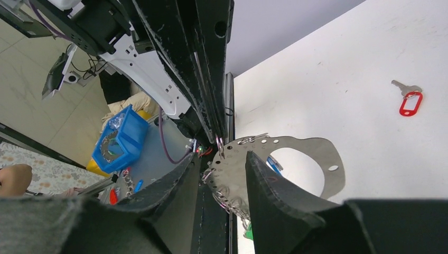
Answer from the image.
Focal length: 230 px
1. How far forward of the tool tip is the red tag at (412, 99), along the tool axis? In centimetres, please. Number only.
19
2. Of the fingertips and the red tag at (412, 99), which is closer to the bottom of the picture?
the fingertips
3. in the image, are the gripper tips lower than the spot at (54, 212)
no
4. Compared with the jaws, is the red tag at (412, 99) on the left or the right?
right
